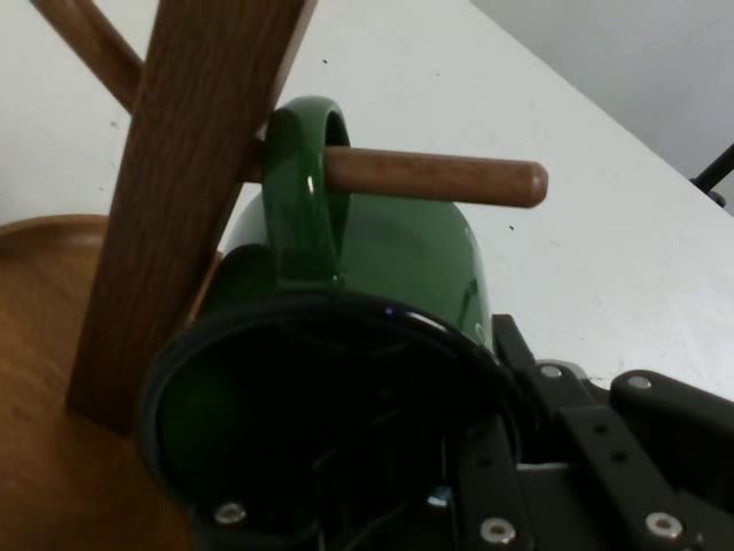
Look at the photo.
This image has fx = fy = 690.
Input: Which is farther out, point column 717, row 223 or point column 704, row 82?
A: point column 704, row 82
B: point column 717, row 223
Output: A
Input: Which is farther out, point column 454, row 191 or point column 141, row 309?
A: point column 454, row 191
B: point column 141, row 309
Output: B
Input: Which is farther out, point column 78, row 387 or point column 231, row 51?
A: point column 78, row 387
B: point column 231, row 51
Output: A
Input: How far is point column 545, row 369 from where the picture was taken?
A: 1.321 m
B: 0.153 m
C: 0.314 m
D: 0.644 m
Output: B
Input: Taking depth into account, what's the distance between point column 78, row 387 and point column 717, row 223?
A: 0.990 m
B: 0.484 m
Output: B
